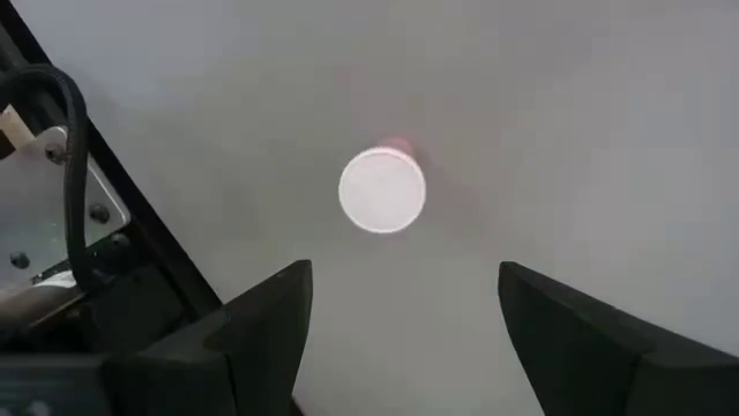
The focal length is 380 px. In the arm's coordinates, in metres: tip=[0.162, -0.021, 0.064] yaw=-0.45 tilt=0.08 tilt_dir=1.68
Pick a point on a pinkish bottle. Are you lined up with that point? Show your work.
Pinkish bottle: at (383, 190)
Where the gripper would land: (400, 202)
Gap right in the picture ≈ -0.007 m
Gap up in the picture ≈ 0.020 m
Picture right, in the arm's axes = (cos(yaw), sin(yaw)) = (cos(-0.45), sin(-0.45)) = (0.900, -0.435)
Picture up, in the arm's axes = (-sin(yaw), cos(yaw)) = (0.435, 0.900)
Move = gap right × picture right + gap up × picture up = -0.007 × (0.900, -0.435) + 0.020 × (0.435, 0.900) = (0.002, 0.021) m
Goal = tip + move = (0.162, -0.021) + (0.002, 0.021) = (0.164, 0.000) m
Length of the move = √(0.002² + 0.021²) = 0.021 m
Lined up (within 0.02 m)? 0.021 ≥ 0.02, so no
